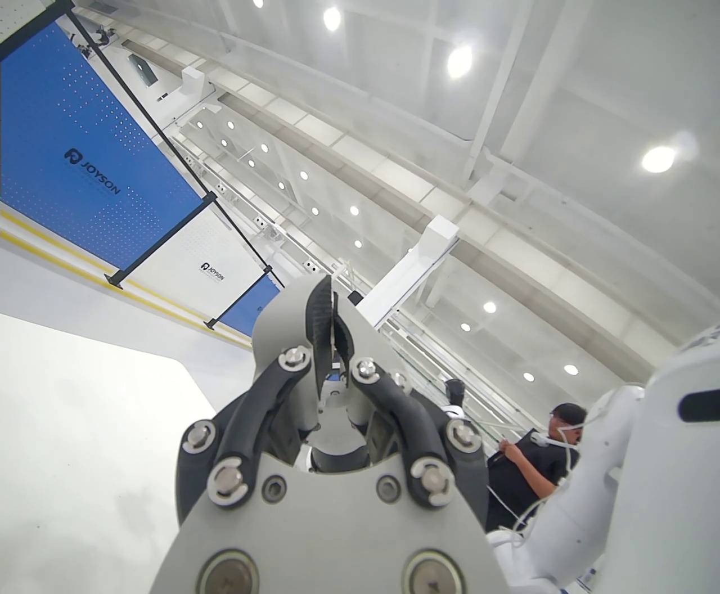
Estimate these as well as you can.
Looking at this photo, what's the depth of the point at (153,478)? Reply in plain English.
In camera coordinates, the point at (153,478) has a depth of 37.4 cm.

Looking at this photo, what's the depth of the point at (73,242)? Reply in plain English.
In camera coordinates, the point at (73,242) has a depth of 174.9 cm.

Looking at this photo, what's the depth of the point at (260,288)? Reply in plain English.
In camera coordinates, the point at (260,288) has a depth of 370.0 cm.

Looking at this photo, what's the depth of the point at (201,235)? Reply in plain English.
In camera coordinates, the point at (201,235) has a depth of 250.4 cm.

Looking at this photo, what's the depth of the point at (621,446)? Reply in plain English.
In camera coordinates, the point at (621,446) has a depth of 32.5 cm.

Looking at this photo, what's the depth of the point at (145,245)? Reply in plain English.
In camera coordinates, the point at (145,245) has a depth of 216.1 cm.

